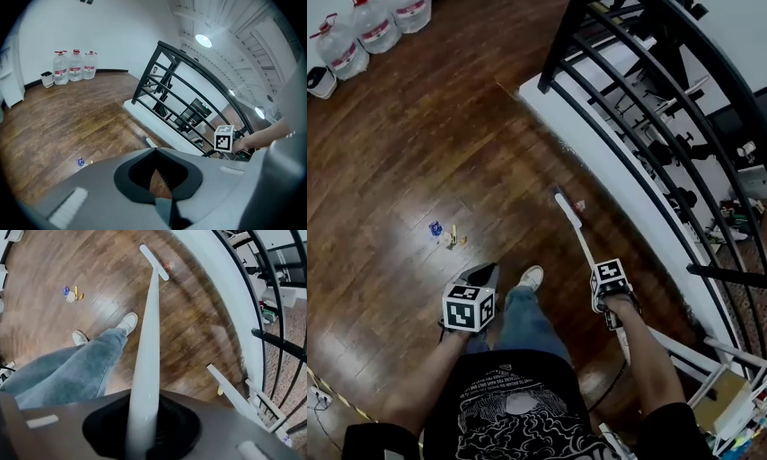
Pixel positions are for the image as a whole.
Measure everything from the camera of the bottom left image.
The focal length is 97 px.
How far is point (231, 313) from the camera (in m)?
0.63
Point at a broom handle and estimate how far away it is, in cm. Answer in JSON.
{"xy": [149, 338], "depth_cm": 11.2}
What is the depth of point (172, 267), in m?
0.54
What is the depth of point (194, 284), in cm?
57.7
